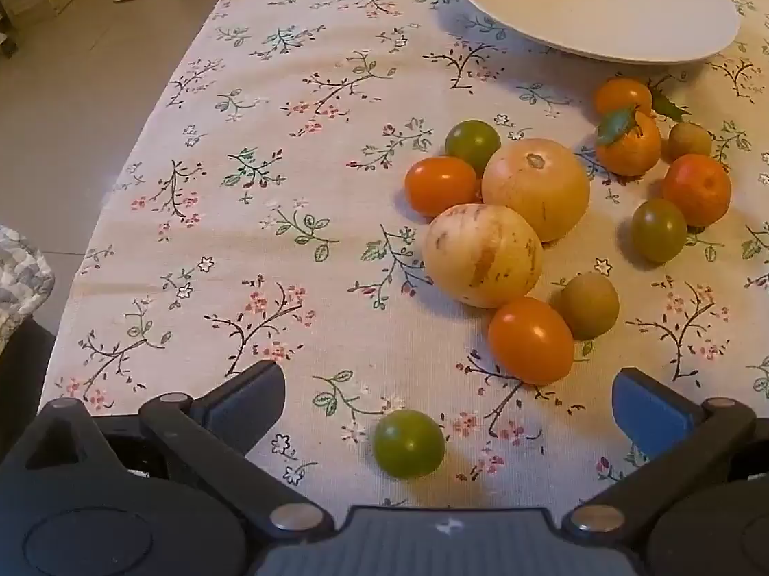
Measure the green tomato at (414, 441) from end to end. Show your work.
Actual span ~ 2.7 cm
Edges: (375, 461), (440, 428)
Span in the image = sqrt((440 - 375)**2 + (461 - 428)**2) = 73 px
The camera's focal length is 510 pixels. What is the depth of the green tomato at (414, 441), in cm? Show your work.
Depth = focal length * actual span / span in the image = 510 * 2.7 / 73 = 18.9 cm
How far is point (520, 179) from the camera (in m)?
0.222
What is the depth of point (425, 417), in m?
0.188
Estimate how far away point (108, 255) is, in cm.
24.5
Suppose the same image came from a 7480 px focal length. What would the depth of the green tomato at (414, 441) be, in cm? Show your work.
Depth = focal length * actual span / span in the image = 7480 * 2.7 / 73 = 276.7 cm
